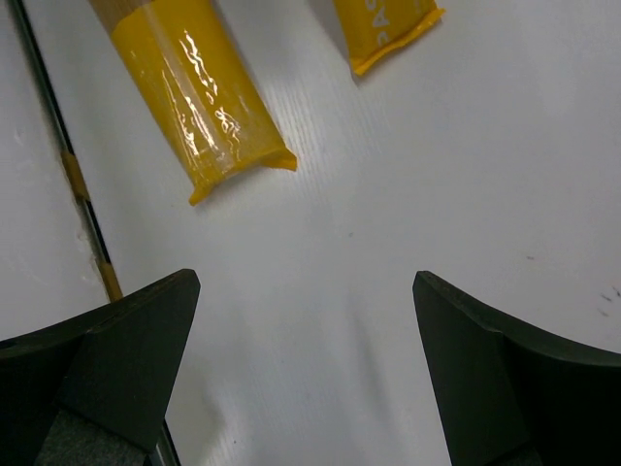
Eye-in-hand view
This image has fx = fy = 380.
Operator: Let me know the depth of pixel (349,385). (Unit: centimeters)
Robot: 32.1 cm
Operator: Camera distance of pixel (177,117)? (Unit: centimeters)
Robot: 28.4 cm
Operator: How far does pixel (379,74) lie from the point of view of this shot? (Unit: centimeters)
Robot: 32.0 cm
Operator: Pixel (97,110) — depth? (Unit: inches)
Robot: 12.1 in
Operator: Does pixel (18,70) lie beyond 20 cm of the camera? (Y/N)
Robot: Y
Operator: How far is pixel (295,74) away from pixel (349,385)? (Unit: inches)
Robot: 10.4 in
